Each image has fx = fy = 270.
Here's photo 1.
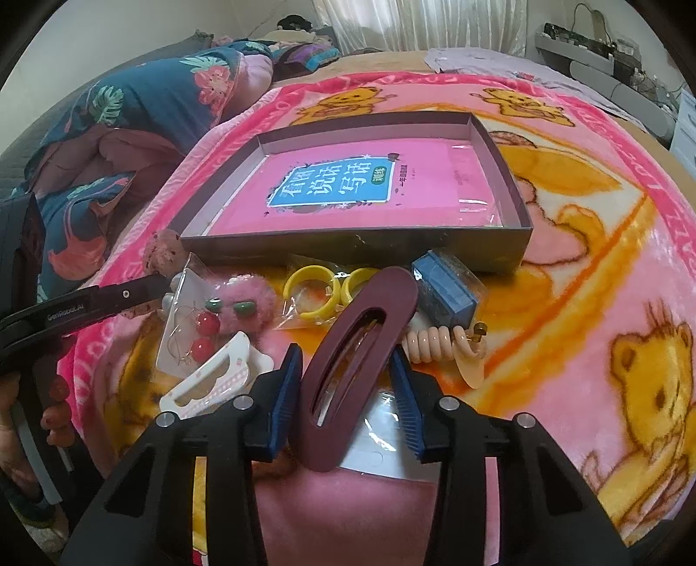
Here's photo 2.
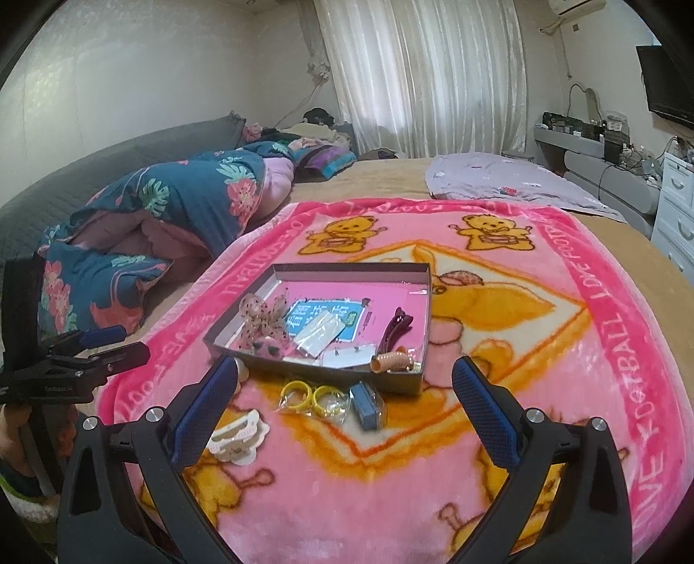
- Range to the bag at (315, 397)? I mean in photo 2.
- 270 mm
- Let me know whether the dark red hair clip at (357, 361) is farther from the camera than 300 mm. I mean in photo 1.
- no
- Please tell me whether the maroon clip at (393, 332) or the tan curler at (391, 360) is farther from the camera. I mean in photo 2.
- the maroon clip
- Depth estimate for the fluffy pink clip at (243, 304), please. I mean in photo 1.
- 148 mm
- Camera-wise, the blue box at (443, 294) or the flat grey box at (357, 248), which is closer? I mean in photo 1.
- the blue box
